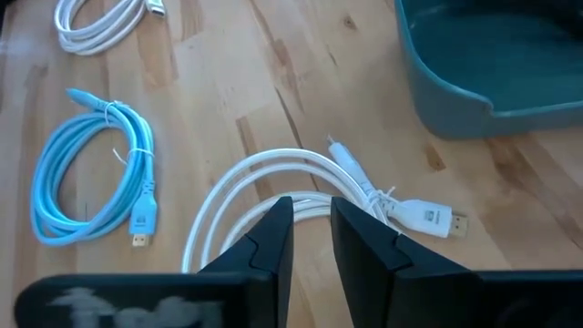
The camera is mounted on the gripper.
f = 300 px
Give your best guess for how wide the plug @ 142,220 is. Give it in centimeters. No need to be exact. Answer: 2
Looking at this picture, how long is the plug @ 142,220 (centimeters)? No need to be exact. Answer: 5
In the actual world, the teal bin @ 493,50 is how far from the plug @ 142,220 (centimeters)? No need to be exact. Answer: 30
